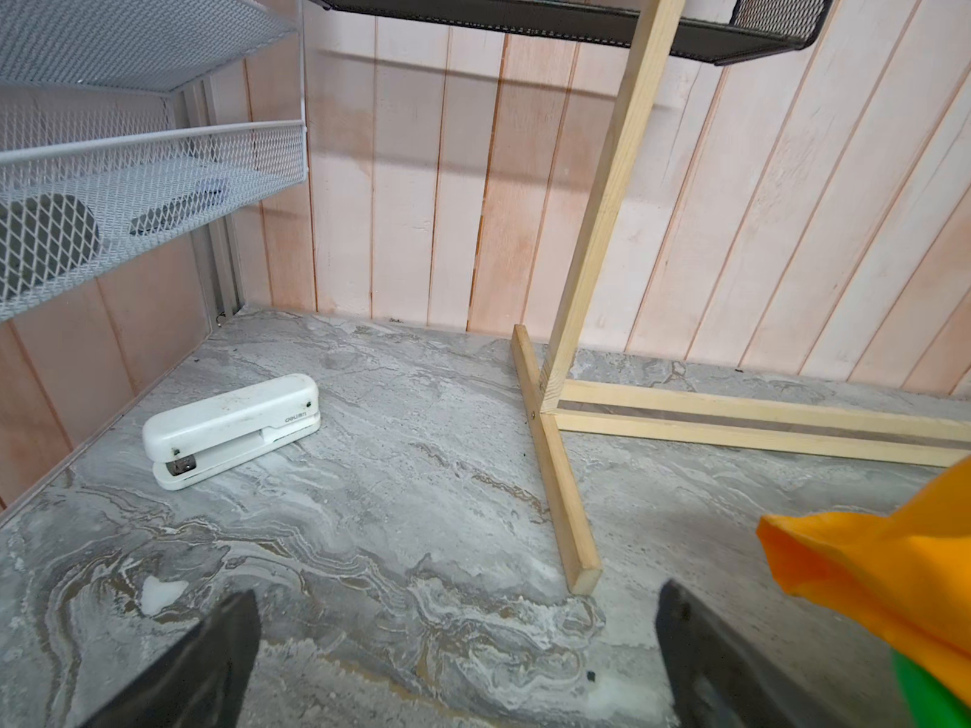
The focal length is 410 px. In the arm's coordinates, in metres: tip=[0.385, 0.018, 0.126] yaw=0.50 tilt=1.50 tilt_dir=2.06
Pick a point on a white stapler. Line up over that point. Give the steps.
White stapler: at (230, 428)
Where the gripper would land: below the image
Gap right in the image ≈ -0.132 m
Gap up in the image ≈ 0.144 m
Image right, in the arm's axes = (cos(yaw), sin(yaw)) = (cos(0.50), sin(0.50)) = (0.878, 0.479)
Image up, in the arm's axes = (-sin(yaw), cos(yaw)) = (-0.479, 0.878)
Move = gap right × image right + gap up × image up = -0.132 × (0.878, 0.479) + 0.144 × (-0.479, 0.878) = (-0.185, 0.063) m
Target = tip + move = (0.385, 0.018) + (-0.185, 0.063) = (0.200, 0.081) m
Distance to move = √((-0.185)² + 0.063²) = 0.195 m
Already lined up (within 0.02 m)? 0.195 ≥ 0.02, so no
